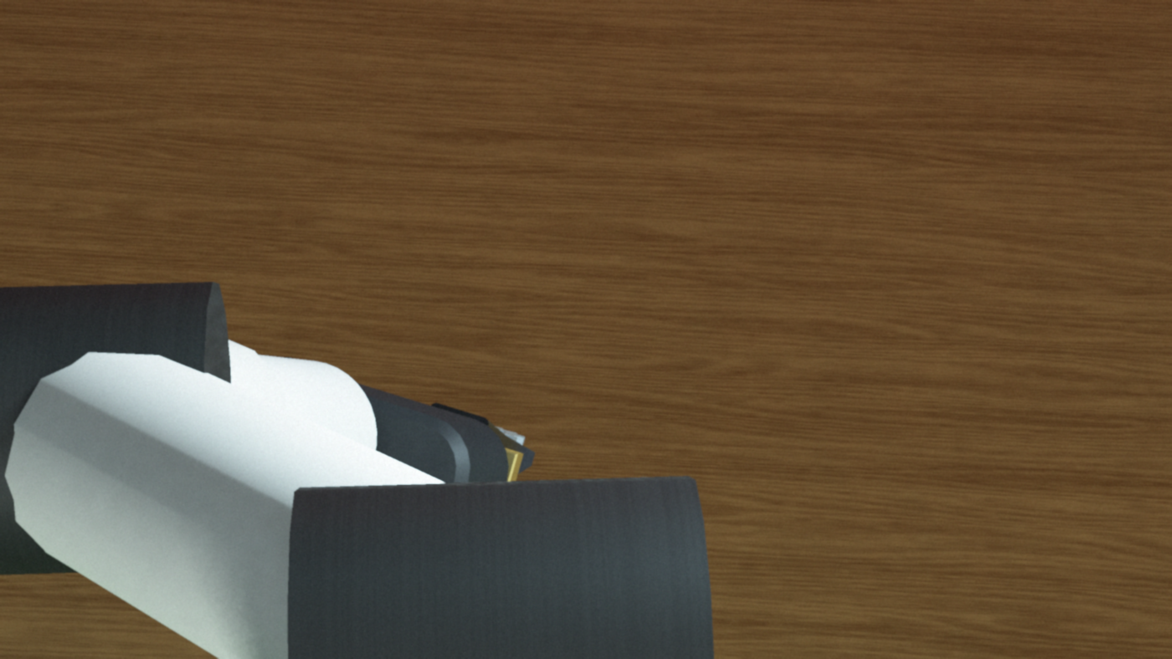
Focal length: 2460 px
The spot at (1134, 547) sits 1.95 metres from the camera.
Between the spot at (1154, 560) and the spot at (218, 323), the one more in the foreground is the spot at (218, 323).
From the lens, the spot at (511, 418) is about 2.02 metres away.
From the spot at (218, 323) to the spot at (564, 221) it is 1.61 metres.
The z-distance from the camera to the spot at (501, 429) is 0.82 metres.
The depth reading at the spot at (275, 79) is 2.27 metres.
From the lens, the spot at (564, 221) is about 2.16 metres away.
